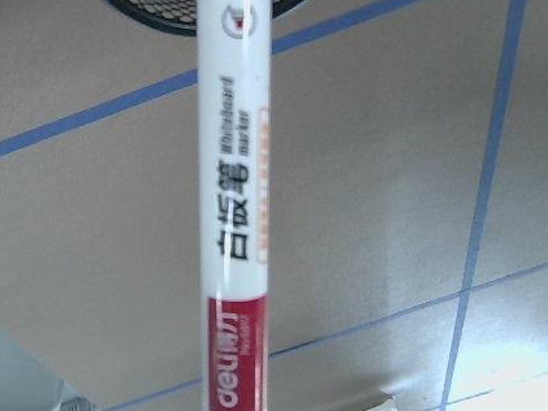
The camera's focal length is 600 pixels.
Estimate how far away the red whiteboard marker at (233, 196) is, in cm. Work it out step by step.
Actual size ≈ 1.4 cm
Edge pixels: (199, 196), (268, 196)
Size in the image = 268 - 199 = 69 px
Distance = focal length × actual size / size in the image = 600 × 1.4 / 69 = 12.2 cm
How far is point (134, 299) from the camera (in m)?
0.513
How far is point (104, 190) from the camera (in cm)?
40.1
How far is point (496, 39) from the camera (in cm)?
36.8
